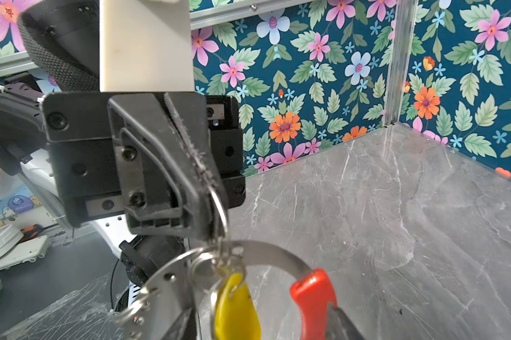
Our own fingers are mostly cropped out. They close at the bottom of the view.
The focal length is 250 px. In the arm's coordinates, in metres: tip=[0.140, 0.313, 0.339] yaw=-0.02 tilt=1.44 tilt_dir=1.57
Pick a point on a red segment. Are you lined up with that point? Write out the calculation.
Red segment: pixel (311, 317)
Going straight down, the gripper lands at: (257, 320)
Error right in the picture ≈ 0.020 m
Error up in the picture ≈ 0.003 m
Picture right, in the arm's axes = (cos(yaw), sin(yaw)) = (cos(-0.02), sin(-0.02)) = (1.000, -0.020)
Picture up, in the arm's axes = (-sin(yaw), cos(yaw)) = (0.020, 1.000)
Move = error right × picture right + error up × picture up = 0.020 × (1.000, -0.020) + 0.003 × (0.020, 1.000) = (0.020, 0.003) m
New position = tip + move = (0.140, 0.313) + (0.020, 0.003) = (0.160, 0.316) m
Length of the move = √(0.020² + 0.003²) = 0.02022 m
Lined up (within 0.02 m)? 0.02022 ≥ 0.02, so no
